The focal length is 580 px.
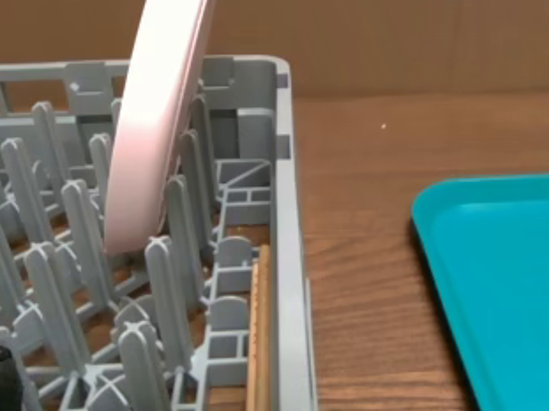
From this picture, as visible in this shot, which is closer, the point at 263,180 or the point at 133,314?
the point at 133,314

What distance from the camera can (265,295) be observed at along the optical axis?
312mm

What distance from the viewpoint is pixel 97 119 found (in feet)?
1.463

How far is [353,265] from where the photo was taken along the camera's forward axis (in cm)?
37.3

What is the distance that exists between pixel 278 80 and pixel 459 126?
0.743ft

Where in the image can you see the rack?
(272, 210)

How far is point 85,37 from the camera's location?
57.7 cm

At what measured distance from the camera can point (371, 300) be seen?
1.133 feet

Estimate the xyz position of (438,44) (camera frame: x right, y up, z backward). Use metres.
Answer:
(0.169, 0.165, -0.576)

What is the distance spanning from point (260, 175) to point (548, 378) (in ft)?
0.779

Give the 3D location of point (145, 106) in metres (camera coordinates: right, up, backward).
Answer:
(-0.053, 0.041, -0.238)

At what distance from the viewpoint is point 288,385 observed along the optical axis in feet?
0.555

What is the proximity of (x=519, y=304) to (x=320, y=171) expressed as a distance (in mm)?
197

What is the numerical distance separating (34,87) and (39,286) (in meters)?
0.261

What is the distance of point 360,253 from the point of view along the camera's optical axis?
0.383 metres

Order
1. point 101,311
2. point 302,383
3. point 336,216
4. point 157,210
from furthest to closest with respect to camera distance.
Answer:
point 336,216 > point 101,311 > point 157,210 > point 302,383

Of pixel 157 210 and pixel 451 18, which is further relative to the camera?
pixel 451 18

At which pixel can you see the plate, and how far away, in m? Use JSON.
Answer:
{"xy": [161, 87], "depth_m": 0.238}

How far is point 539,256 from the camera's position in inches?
14.40
